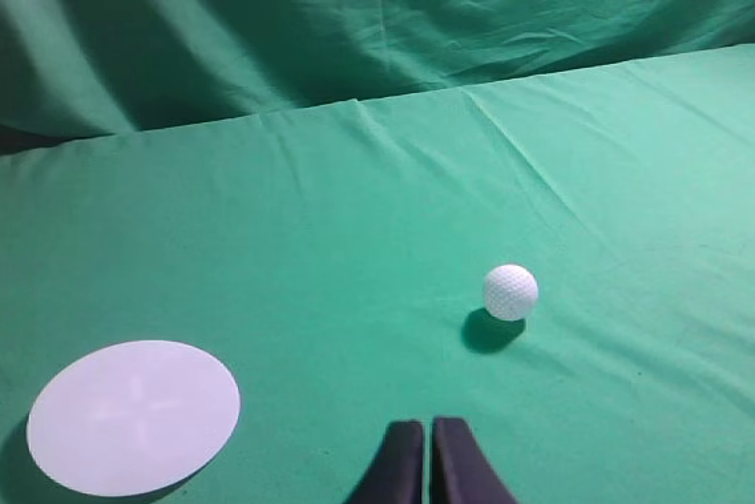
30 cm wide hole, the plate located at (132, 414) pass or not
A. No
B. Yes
B
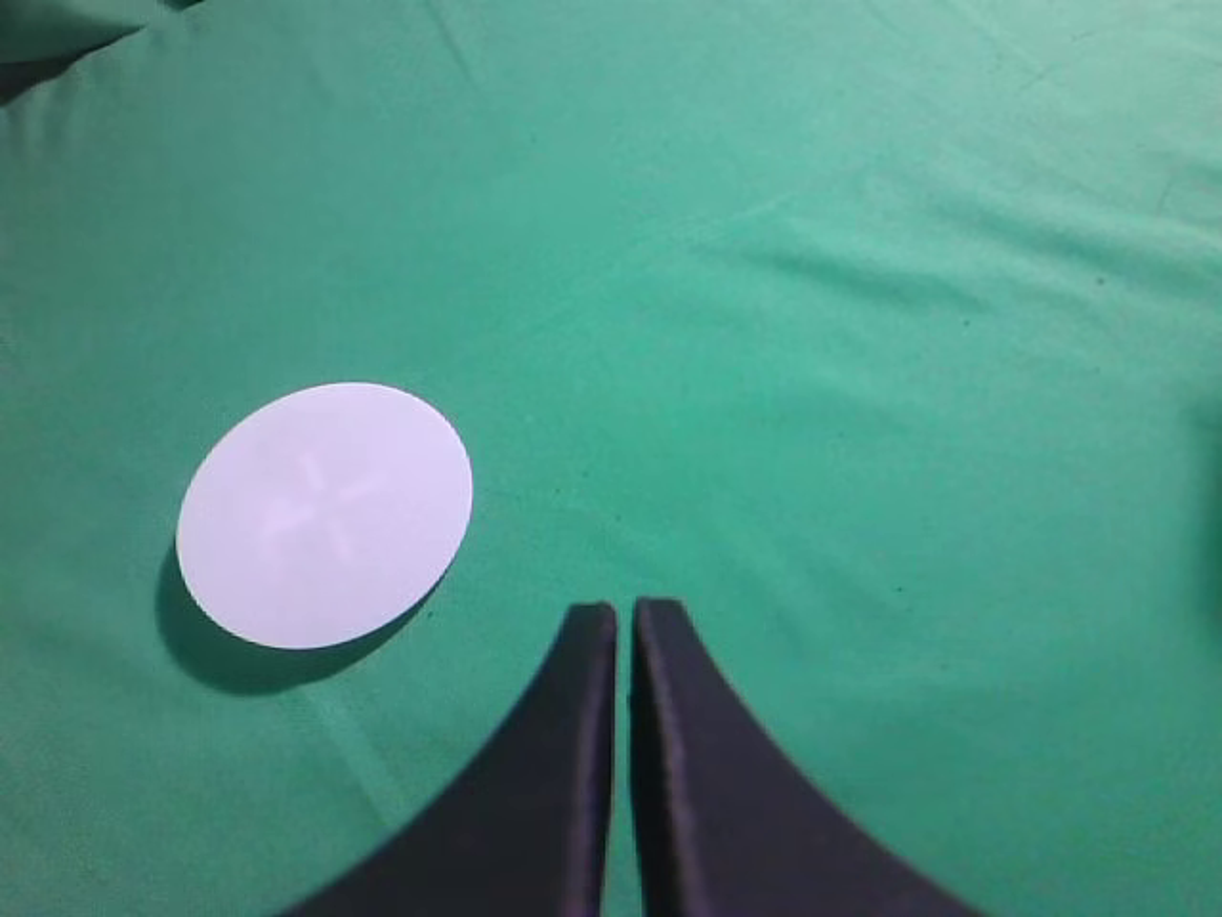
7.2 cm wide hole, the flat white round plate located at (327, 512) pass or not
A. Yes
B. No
B
